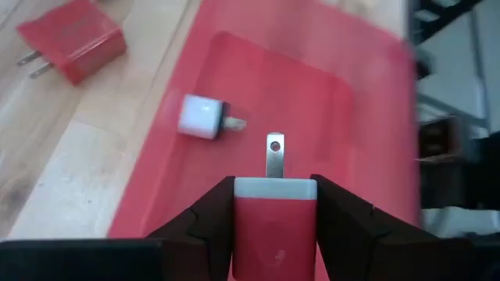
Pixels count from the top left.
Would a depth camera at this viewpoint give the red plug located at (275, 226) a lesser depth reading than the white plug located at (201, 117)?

yes

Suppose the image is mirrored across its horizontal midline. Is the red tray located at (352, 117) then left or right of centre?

right

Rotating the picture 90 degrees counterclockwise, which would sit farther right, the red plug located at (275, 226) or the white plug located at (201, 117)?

the red plug

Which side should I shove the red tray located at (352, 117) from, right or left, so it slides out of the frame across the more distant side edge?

right

